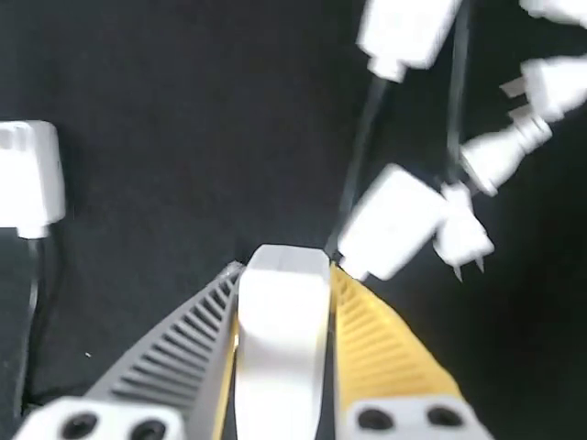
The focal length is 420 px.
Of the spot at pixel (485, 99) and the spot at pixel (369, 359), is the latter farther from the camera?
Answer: no
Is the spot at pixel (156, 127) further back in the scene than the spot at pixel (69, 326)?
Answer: no
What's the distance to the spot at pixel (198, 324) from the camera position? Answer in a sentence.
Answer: Looking through the camera, the spot at pixel (198, 324) is about 0.100 m away.
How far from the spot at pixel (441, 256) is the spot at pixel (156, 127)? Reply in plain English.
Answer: Straight-line distance, the spot at pixel (156, 127) to the spot at pixel (441, 256): 0.155 m.
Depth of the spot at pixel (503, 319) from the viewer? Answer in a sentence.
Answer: The spot at pixel (503, 319) appears at a camera distance of 0.230 m.
